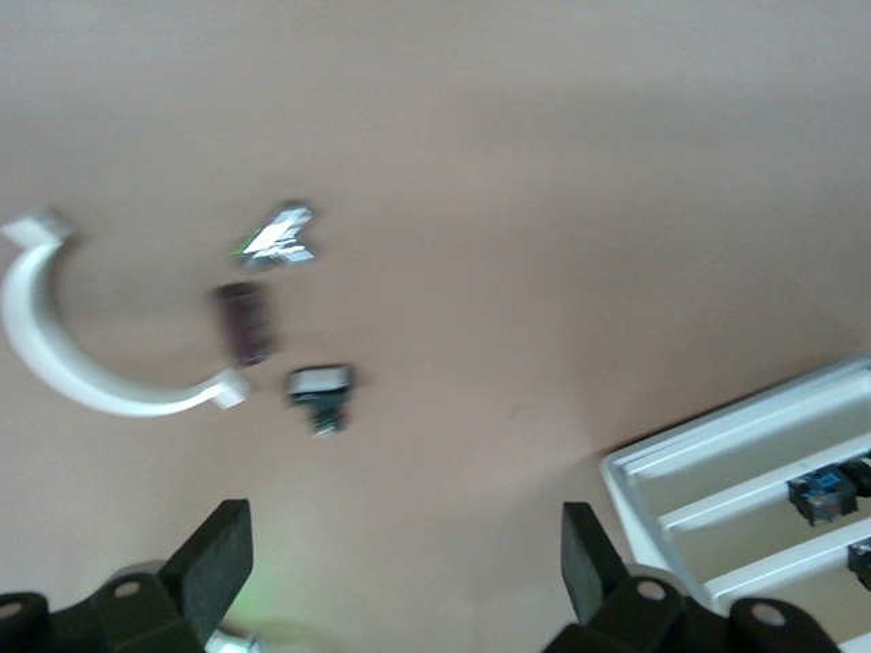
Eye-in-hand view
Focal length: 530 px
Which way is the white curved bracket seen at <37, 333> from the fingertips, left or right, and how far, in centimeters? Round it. 30 centimeters to the left.
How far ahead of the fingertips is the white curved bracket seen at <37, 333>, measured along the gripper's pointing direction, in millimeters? 237 millimeters.
